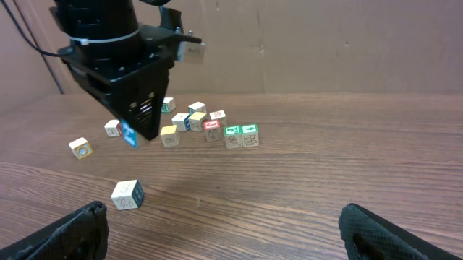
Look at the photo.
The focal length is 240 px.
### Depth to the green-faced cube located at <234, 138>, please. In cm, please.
42.6 centimeters.

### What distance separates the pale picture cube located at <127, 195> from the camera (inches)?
12.8 inches.

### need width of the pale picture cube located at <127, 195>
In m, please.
0.044 meters.

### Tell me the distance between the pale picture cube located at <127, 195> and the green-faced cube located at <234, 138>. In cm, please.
19.6 centimeters.

